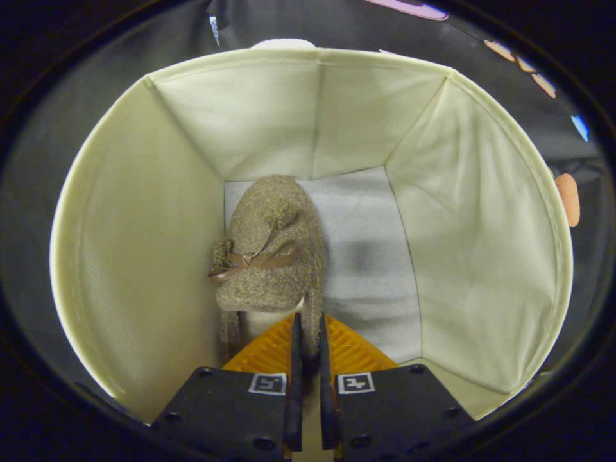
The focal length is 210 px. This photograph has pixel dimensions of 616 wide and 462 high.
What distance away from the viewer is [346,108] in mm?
115

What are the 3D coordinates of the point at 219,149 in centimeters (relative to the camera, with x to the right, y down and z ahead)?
(-6.9, -7.4, 14.2)

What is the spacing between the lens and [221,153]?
0.488 ft

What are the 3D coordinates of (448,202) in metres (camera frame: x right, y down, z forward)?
(0.105, -0.026, 0.131)

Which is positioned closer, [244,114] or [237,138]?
[244,114]

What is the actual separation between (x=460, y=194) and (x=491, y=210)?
3.0 centimetres

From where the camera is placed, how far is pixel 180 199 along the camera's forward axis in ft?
0.399

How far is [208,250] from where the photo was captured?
154 mm

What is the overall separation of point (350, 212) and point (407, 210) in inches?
2.27

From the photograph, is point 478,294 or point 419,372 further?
point 478,294

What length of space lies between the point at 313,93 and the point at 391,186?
147 mm

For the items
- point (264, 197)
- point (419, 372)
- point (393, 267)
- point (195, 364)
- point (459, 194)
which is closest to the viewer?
point (419, 372)

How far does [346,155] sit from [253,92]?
10.8 cm

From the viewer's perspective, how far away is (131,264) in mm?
72

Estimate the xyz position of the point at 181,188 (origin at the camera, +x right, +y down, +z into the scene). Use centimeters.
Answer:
(-8.6, -3.4, 12.3)

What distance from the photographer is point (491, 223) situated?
0.093 meters

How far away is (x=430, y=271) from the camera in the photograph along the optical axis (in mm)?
165

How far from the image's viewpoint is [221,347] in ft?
0.437

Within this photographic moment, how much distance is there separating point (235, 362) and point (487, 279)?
16.2 centimetres

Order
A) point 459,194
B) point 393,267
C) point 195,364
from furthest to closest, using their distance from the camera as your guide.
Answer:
1. point 393,267
2. point 459,194
3. point 195,364

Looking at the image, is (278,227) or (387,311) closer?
(278,227)

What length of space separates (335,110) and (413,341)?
25.1cm

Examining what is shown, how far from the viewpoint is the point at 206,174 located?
0.158m
